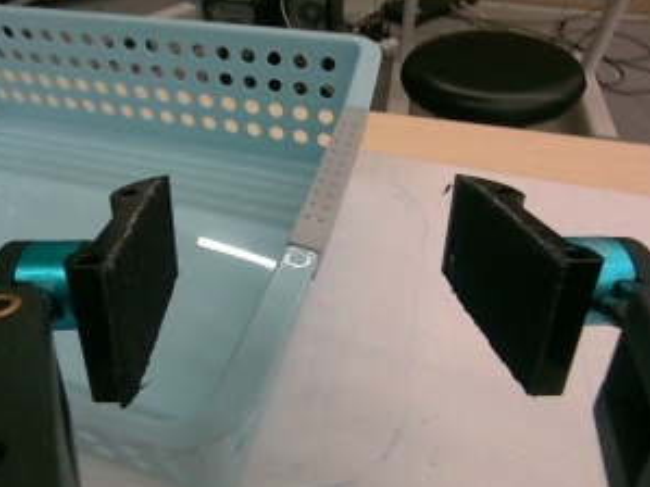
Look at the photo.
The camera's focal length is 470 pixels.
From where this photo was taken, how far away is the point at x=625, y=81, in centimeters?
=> 178
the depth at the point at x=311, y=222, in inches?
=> 6
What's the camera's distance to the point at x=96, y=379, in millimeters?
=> 77
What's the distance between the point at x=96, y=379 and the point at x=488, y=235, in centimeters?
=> 8
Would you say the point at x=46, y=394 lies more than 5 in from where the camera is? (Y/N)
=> N
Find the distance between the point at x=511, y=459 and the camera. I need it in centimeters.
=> 18
